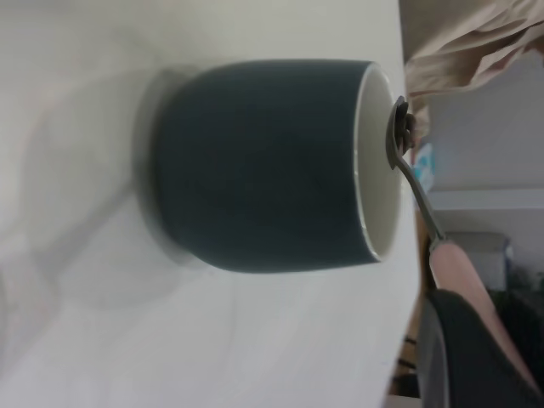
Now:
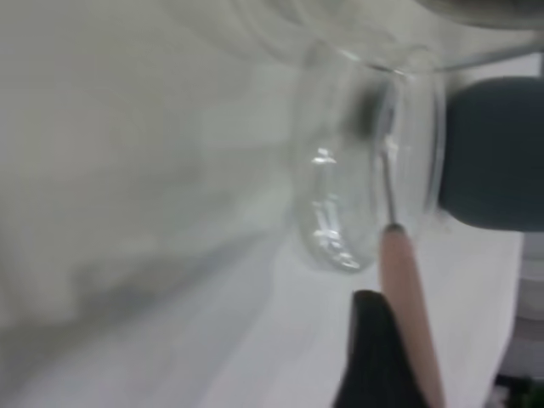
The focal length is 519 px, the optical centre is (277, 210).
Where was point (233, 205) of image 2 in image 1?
out of view
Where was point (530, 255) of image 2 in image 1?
[447, 185]
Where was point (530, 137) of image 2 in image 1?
[247, 157]
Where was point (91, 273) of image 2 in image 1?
out of view
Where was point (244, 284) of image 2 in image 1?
out of view
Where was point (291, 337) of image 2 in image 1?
out of view
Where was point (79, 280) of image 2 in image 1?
out of view
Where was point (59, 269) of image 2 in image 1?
out of view
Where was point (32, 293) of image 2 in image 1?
out of view
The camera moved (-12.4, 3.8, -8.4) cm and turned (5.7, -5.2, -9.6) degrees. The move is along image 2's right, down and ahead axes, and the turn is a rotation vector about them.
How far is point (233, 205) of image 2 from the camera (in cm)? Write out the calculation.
In image 1: out of view, so can't triangulate
Depth ≈ 14.4 cm
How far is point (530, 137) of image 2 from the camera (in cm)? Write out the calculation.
In image 1: (247, 157)
Lens distortion: small
With the camera's turn undone = (247, 157) rotated by (-5.7, 5.2, 9.6) degrees = (299, 208)
Disparity in x = 299 − 530 = -231 px
Pixels from centre = 299 − 277 = 22 px
Depth = (focal length × move right − pixels from centre × move ahead) ÷ disparity = (519 × (-12.4) − 22 × (-8.4)) ÷ (-231) = (-6435.6 − (-184.8)) ÷ (-231) = -6250.8 ÷ (-231) = 27.1 cm
